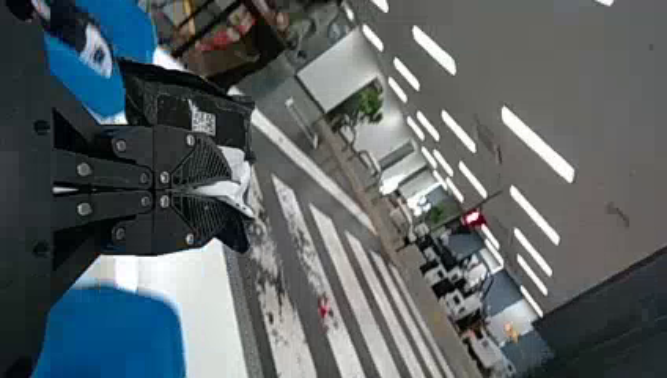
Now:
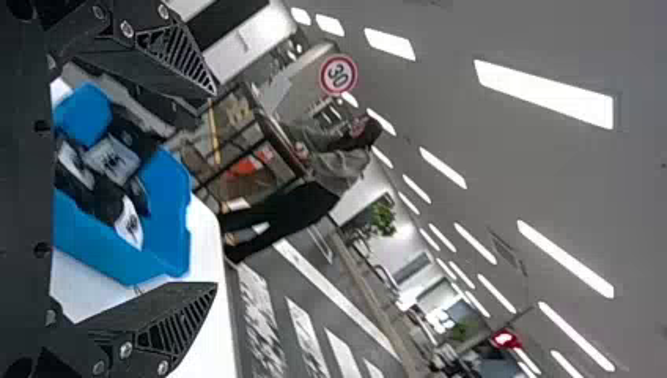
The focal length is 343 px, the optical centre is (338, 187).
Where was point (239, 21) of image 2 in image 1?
out of view
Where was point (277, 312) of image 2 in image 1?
[263, 187]
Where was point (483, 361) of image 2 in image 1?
[452, 237]
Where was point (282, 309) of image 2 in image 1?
[268, 184]
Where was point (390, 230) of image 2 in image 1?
[377, 117]
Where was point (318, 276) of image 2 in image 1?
[303, 158]
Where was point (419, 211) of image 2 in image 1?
[406, 99]
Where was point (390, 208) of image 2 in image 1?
[379, 95]
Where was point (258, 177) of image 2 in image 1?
[237, 49]
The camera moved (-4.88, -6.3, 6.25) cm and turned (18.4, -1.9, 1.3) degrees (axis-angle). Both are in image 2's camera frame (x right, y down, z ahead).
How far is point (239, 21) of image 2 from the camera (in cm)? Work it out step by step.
In image 1: out of view, so can't triangulate
Estimated depth ≈ 675.9 cm
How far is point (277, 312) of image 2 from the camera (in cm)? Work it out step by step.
In image 1: (263, 187)
Lens distortion: small
Without the rotation = (263, 187) rotated by (-18.4, 1.9, -1.3) degrees = (273, 302)
Shift in y = 302 - 312 = -10 px
Pixels from centre = 302 - 187 = 115 px
Depth = (focal length × move down - pixels from centre × move ahead) / shift = (343 × (-6.3) - 115 × 6.25) / (-10) = (-2160.9 - 718.75) / (-10) = -2879.65 / (-10) = 288.0 cm
